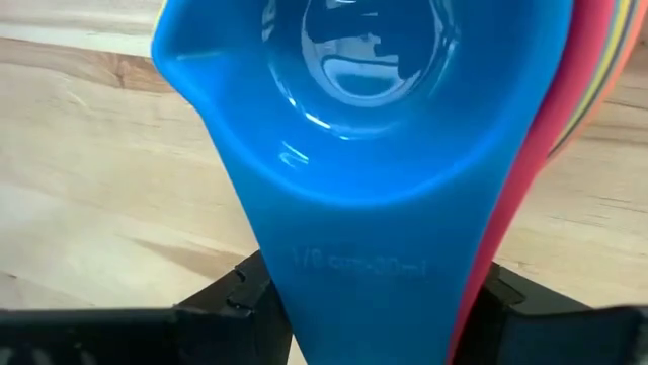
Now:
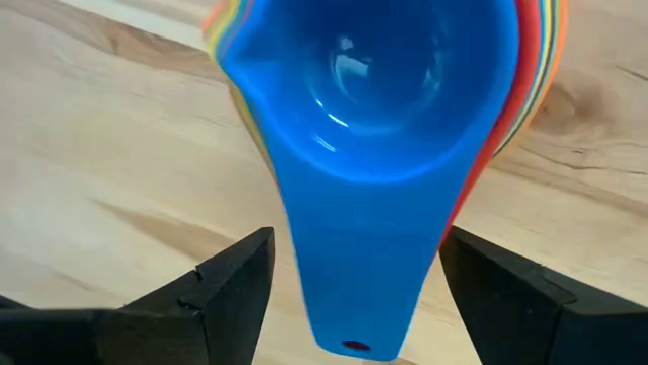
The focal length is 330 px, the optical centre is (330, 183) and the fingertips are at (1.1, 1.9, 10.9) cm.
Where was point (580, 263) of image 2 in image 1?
out of view
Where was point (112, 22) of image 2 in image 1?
[112, 55]
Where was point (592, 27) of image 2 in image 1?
out of view
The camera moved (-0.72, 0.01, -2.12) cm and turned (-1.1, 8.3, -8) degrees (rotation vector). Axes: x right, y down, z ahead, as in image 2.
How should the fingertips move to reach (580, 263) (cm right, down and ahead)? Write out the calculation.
Same point in image 1: out of view, so can't triangulate
Depth by eye ≈ 15.0 cm
Right of the camera ≈ 11.5 cm
Down from the camera ≈ 3.7 cm
From the fingertips = (right, down, depth) - fingertips = (11.5, 3.7, 15.0) - (1.1, 1.9, 10.9) = (10.4, 1.8, 4.1) cm
Between the fingers? no
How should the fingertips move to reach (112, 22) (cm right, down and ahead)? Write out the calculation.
Same point in image 1: (112, 55)
Lens distortion: small
Corrected for the turn = (112, 55) rotated by (1.1, -8.3, 8) degrees = (57, -4)
Shift in x = 57 - 112 = -55 px
Pixels from centre = 57 - 330 = -273 px
Depth = (focal length · move right - pixels from centre · move ahead) / shift = (330 · (-0.72) - (-273) · (-2.12)) / (-55) = (-237.6 - 578.76) / (-55) = -816.36 / (-55) = 14.8 cm
Right of the camera ≈ -9.9 cm
Down from the camera ≈ -7.4 cm
From the fingertips = (right, down, depth) - fingertips = (-9.9, -7.4, 14.8) - (1.1, 1.9, 10.9) = (-11.0, -9.3, 3.9) cm
Between the fingers? no
